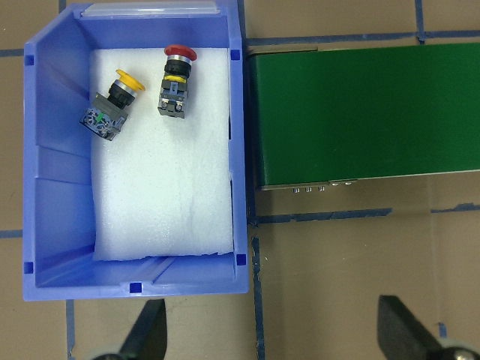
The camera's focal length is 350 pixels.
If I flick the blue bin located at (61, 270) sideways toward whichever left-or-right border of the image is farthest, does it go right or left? Right.
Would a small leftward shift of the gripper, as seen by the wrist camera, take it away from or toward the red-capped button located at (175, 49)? Toward.
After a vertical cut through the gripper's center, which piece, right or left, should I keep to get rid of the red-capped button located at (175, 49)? Right.
